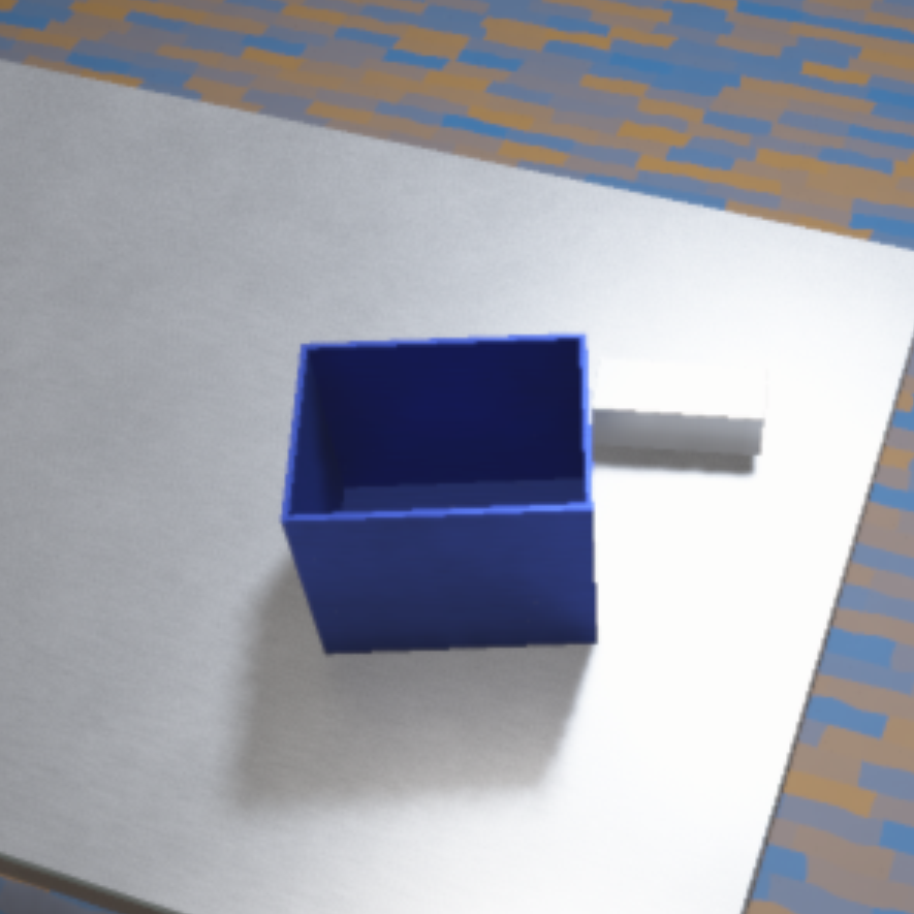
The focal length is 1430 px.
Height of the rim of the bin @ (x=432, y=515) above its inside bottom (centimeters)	11.0
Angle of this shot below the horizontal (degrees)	50
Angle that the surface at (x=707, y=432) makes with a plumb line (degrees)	1
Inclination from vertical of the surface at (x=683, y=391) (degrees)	90
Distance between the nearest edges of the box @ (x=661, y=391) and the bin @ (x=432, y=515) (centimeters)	2.3
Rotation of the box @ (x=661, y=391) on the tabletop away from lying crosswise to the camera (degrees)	10
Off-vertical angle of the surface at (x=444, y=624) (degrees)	0
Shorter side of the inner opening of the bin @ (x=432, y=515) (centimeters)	10.4
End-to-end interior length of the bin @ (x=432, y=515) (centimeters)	13.4
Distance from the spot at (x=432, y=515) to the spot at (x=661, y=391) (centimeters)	19.9
